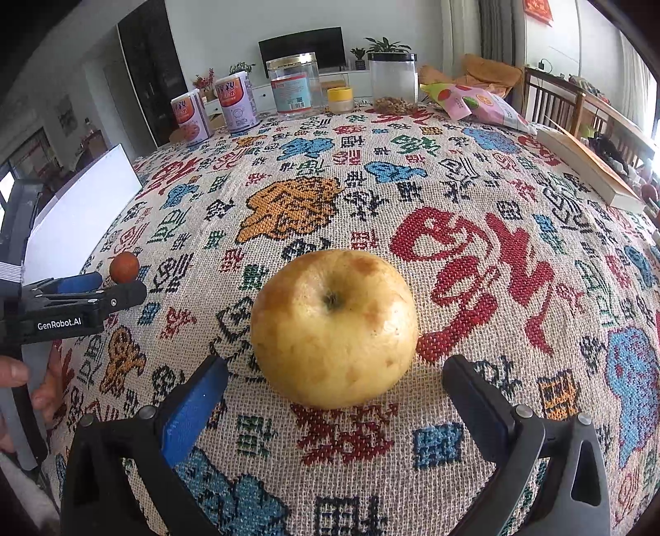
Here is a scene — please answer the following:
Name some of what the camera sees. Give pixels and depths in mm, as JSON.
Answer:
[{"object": "yellow apple", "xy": [333, 327], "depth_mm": 82}]

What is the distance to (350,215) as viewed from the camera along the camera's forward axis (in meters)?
0.188

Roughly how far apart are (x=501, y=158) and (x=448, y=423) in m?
0.297

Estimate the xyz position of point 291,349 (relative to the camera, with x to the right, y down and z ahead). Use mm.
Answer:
(-13, 21, 79)

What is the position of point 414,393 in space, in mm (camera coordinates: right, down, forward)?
(37, 50, 105)

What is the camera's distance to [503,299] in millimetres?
126

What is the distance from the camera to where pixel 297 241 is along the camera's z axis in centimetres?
17.8

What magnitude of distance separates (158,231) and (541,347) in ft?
1.115

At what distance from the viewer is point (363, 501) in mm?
77

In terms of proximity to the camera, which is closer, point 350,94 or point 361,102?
point 350,94

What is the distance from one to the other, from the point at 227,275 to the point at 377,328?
122mm

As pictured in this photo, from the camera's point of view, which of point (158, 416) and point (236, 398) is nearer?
point (158, 416)

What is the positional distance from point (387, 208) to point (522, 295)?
0.384 feet

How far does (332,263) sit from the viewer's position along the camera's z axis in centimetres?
9.4

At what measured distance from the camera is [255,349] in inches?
3.44

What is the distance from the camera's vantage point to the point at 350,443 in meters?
0.095

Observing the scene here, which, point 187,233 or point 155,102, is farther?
point 155,102

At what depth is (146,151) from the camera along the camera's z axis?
2943 millimetres
